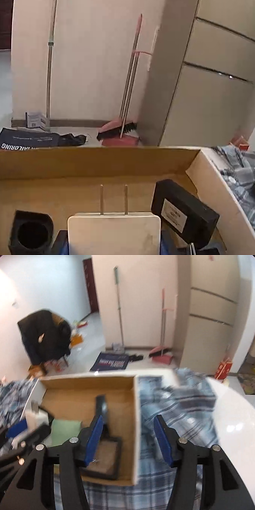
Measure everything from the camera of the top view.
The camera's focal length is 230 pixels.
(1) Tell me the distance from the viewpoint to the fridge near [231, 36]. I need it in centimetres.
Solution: 108.5 cm
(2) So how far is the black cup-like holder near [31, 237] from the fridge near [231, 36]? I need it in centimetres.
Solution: 127.3 cm
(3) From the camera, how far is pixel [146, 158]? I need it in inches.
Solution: 9.8 in
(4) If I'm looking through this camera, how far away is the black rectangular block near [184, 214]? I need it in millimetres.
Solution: 183 mm
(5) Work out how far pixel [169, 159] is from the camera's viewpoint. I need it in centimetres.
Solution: 25.9 cm
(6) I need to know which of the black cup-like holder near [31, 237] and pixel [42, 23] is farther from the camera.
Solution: pixel [42, 23]
